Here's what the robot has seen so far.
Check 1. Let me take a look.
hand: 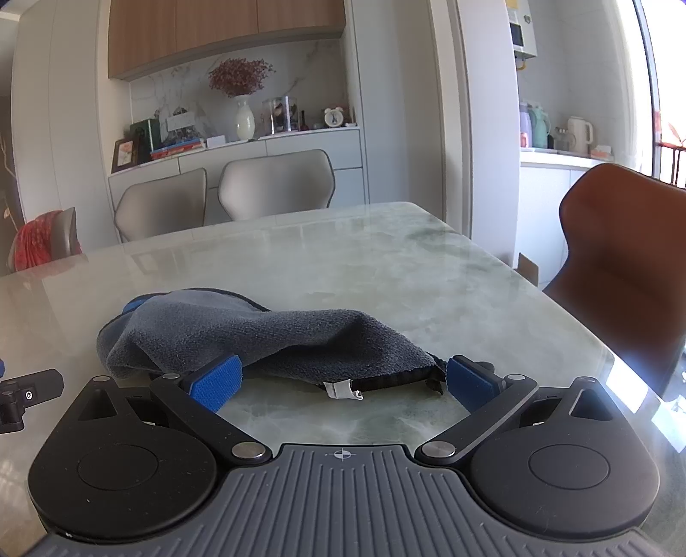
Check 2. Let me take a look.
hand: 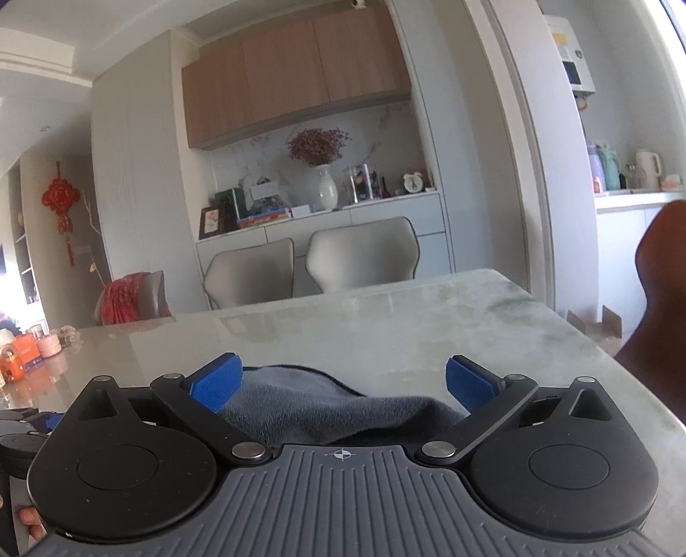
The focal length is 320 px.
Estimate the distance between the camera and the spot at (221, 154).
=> 180.9 cm, roughly.
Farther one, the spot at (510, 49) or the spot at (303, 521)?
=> The farther one is the spot at (510, 49).
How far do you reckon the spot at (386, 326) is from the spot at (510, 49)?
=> It comes to 128.0 cm.
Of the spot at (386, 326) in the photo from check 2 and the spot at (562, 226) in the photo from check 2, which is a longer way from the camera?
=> The spot at (562, 226) in the photo from check 2.
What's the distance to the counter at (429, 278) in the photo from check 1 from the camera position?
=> About 35.0 cm from the camera.
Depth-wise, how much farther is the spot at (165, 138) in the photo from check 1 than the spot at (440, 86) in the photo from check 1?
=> Depth difference is 24.6 cm.
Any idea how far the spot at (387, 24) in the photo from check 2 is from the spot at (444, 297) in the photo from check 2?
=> I'd say 156.7 cm.
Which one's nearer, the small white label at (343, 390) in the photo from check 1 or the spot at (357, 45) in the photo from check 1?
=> The small white label at (343, 390) in the photo from check 1 sits closer.
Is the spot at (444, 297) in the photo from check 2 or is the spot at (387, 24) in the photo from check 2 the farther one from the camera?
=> The spot at (387, 24) in the photo from check 2, it's more distant.
